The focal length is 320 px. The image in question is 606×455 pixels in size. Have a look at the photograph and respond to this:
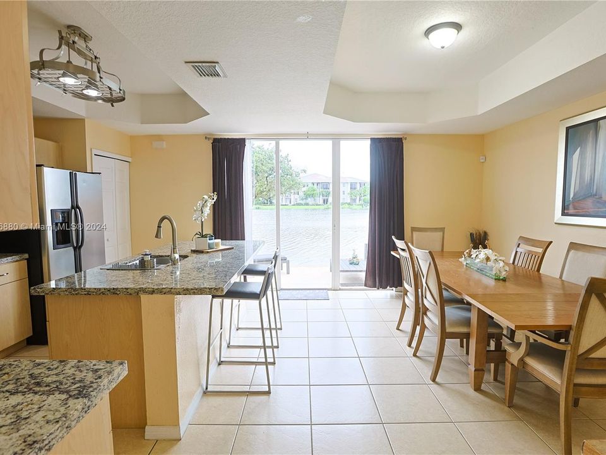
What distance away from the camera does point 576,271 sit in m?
2.56

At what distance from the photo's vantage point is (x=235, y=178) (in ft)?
15.6

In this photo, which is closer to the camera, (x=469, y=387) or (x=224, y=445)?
(x=224, y=445)

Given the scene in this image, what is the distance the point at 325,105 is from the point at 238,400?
10.1ft

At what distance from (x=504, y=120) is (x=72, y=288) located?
459cm

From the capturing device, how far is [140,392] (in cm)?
197

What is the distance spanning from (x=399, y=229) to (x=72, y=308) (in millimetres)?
4023

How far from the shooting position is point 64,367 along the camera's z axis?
3.02 feet

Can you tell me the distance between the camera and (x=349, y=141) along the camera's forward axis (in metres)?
4.88

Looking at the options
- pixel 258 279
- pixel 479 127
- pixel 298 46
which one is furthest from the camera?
pixel 258 279

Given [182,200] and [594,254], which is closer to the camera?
[594,254]

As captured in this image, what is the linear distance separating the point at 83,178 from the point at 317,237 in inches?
121

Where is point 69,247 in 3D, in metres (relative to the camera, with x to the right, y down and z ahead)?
(-2.41, 0.21, 3.39)

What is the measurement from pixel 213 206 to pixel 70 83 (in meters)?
2.79

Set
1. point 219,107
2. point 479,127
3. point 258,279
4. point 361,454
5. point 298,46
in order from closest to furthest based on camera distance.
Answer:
point 361,454
point 298,46
point 219,107
point 479,127
point 258,279

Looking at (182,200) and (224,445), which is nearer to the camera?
(224,445)

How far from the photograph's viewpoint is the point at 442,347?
2.46 m

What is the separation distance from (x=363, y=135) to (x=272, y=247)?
220cm

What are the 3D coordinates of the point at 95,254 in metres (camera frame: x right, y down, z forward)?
(-2.39, 0.32, 3.77)

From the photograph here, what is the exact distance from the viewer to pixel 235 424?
2047 mm

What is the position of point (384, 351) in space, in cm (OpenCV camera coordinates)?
(76, 116, 298)

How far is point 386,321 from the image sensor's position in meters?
3.75

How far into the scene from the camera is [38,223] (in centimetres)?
69
